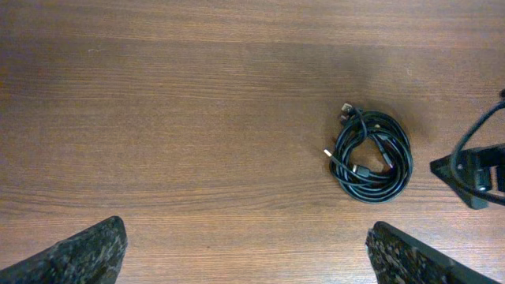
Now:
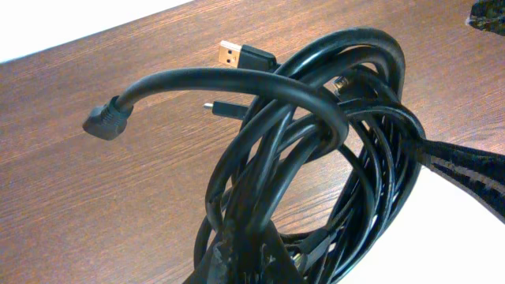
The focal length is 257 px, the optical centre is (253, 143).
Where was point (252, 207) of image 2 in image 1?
moved
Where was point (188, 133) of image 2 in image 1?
[302, 77]
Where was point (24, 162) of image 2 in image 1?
[156, 45]
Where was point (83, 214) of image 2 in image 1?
[186, 106]
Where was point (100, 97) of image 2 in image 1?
[238, 19]
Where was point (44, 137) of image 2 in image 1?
[180, 32]
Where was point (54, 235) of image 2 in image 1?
[154, 113]
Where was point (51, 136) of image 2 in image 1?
[186, 34]
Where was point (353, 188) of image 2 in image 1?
moved
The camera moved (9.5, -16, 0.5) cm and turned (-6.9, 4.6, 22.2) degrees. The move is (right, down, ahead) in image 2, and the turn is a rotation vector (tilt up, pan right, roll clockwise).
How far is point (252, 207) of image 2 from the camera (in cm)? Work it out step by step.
Same point in image 1: it moved, so can't triangulate
Depth by eye ~ 9.2 cm
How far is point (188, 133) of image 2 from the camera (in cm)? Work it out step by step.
Same point in image 1: (302, 77)
Lens distortion: small
With the camera's turn undone = (302, 77) rotated by (6.9, -4.6, -22.2) degrees = (248, 34)
Shift in y = 34 - 133 = -99 px
Pixels from centre = 34 - 143 = -109 px
Depth = (focal length * move down - pixels from centre * move ahead) / shift = (257 * (-16) - (-109) * 0.5) / (-99) = (-4112 - (-54.5)) / (-99) = -4057.5 / (-99) = 41.0 cm
